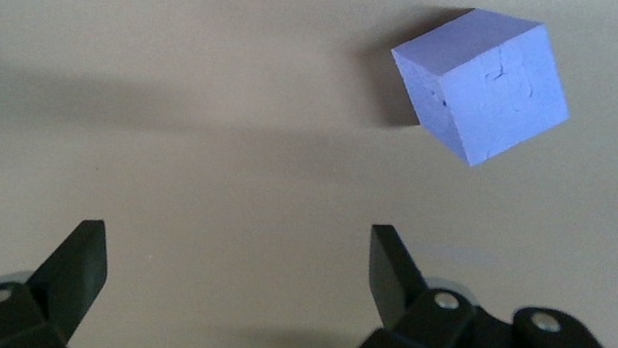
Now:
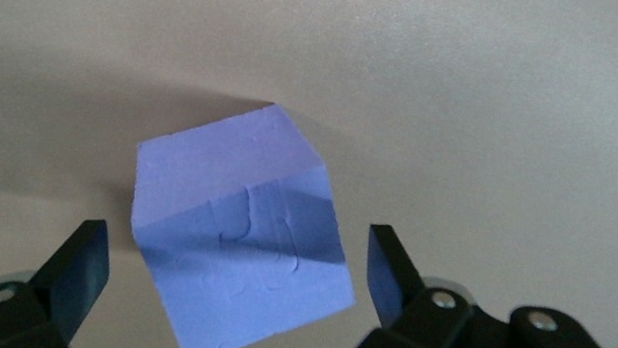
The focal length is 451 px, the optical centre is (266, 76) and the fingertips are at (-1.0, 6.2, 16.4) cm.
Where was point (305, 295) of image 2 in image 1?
[538, 113]
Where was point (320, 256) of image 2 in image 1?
[545, 85]
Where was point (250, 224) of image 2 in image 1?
[502, 68]
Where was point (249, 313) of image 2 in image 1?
[504, 128]
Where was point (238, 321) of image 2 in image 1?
[498, 134]
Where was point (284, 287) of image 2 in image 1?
[524, 108]
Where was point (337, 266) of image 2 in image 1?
[556, 92]
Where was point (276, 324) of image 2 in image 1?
[520, 134]
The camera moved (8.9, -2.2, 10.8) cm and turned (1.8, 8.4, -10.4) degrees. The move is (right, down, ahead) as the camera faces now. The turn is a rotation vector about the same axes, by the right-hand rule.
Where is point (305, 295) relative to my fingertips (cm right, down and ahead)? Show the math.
Match in image 1: (538, 113)
Lens distortion: small
With the camera's turn undone = (538, 113) rotated by (-1.8, -8.4, 10.4) degrees = (445, 164)
Parallax in x = 445 − 305 = 140 px
Pixels from centre = 445 − 266 = 179 px
Depth = (focal length × move right − pixels from centre × move ahead) ÷ parallax = (451 × 8.9 − 179 × 10.8) ÷ 140 = (4013.9 − 1933.2) ÷ 140 = 2080.7 ÷ 140 = 14.9 cm
Right of the camera = (x − centre x) × depth ÷ focal length = (305 − 266) × 14.9 ÷ 451 = 1.3 cm
Down from the camera = (y − centre y) × depth ÷ focal length = (295 − 76) × 14.9 ÷ 451 = 7.2 cm
Offset = (right, down, depth) − fingertips = (1.3, 7.2, 14.9) − (-1.0, 6.2, 16.4) = (2.3, 1.0, -1.5) cm
Between the fingers? maybe
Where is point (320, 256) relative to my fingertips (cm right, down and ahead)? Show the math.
Match in image 1: (545, 85)
Lens distortion: small
With the camera's turn undone = (545, 85) rotated by (-1.8, -8.4, 10.4) degrees = (455, 139)
Parallax in x = 455 − 320 = 135 px
Pixels from centre = 455 − 266 = 189 px
Depth = (focal length × move right − pixels from centre × move ahead) ÷ parallax = (451 × 8.9 − 189 × 10.8) ÷ 135 = (4013.9 − 2041.2) ÷ 135 = 1972.7 ÷ 135 = 14.6 cm
Right of the camera = (x − centre x) × depth ÷ focal length = (320 − 266) × 14.6 ÷ 451 = 1.7 cm
Down from the camera = (y − centre y) × depth ÷ focal length = (256 − 76) × 14.6 ÷ 451 = 5.8 cm
Offset = (right, down, depth) − fingertips = (1.7, 5.8, 14.6) − (-1.0, 6.2, 16.4) = (2.7, -0.4, -1.8) cm
Between the fingers? maybe
